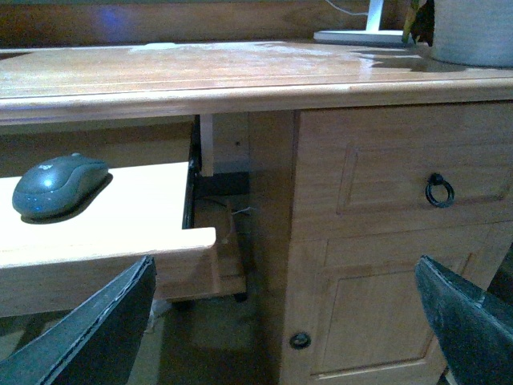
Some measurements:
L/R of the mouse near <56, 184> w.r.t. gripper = left
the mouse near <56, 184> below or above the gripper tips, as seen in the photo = above
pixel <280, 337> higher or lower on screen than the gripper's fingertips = lower
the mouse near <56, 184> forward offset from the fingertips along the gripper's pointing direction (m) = 0.155
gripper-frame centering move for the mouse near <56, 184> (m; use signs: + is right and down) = -0.174, 0.053
